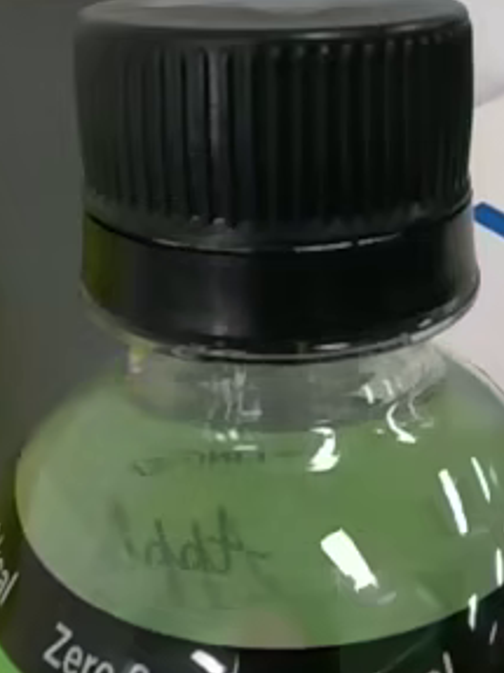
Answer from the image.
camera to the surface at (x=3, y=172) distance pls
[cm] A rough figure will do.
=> Approx. 24 cm
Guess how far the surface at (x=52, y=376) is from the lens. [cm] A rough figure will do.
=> Approx. 30 cm
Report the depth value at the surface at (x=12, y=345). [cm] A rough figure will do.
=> Approx. 29 cm
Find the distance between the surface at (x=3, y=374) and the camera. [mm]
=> Approx. 306 mm
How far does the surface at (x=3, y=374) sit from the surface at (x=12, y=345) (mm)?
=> Approx. 17 mm
